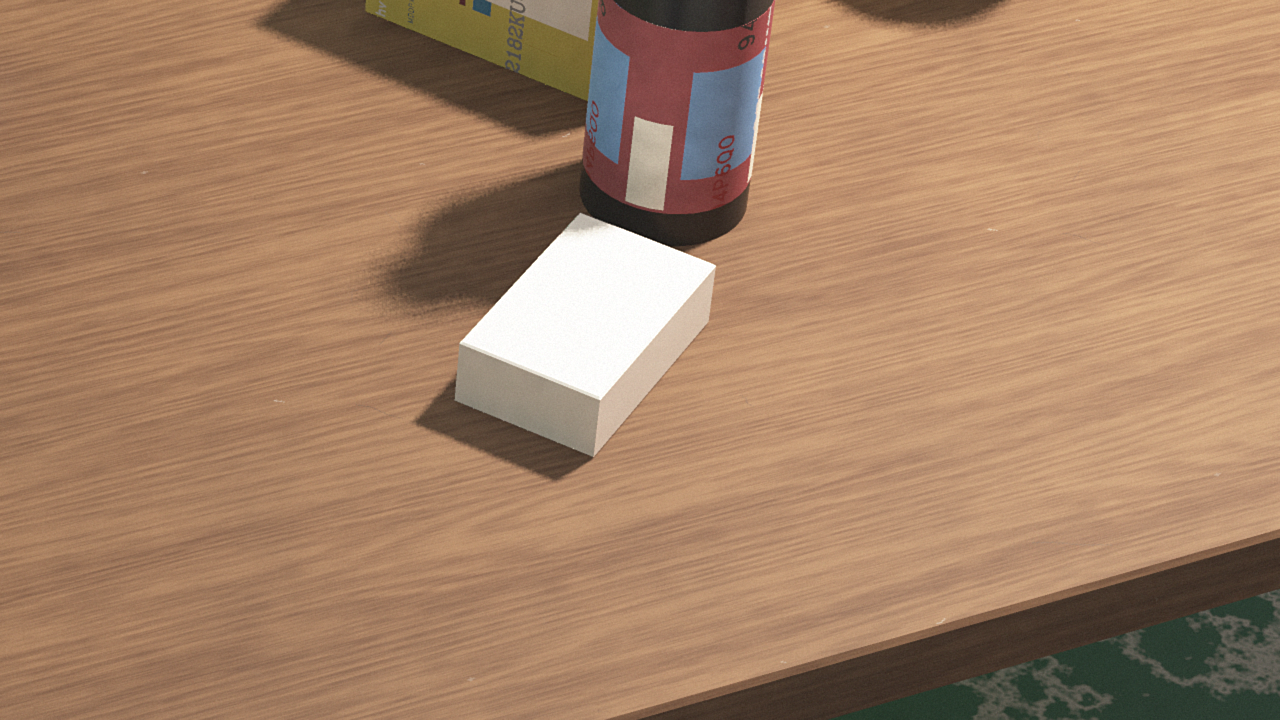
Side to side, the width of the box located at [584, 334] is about 0.06 metres.
